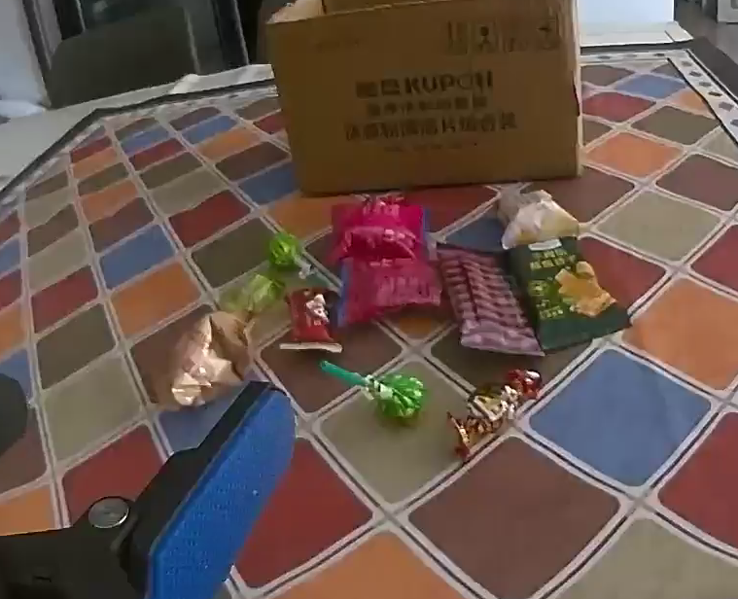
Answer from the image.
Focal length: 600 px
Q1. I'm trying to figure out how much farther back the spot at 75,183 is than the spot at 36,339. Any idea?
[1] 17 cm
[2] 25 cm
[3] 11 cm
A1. 2

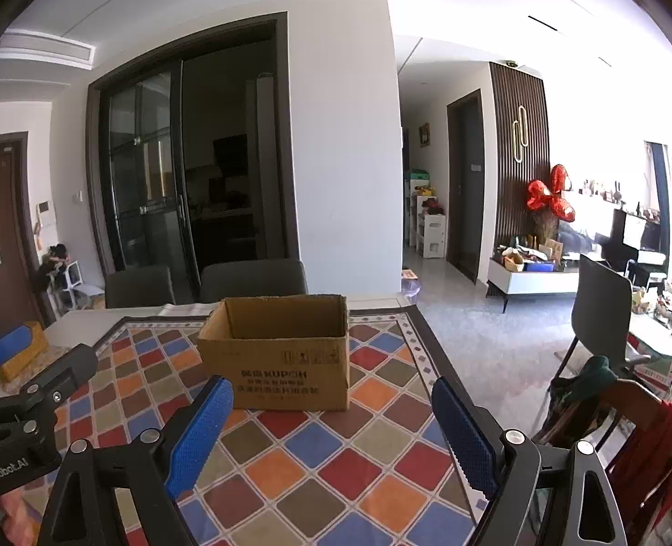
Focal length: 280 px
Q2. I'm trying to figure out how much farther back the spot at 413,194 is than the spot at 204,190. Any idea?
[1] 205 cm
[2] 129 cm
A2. 1

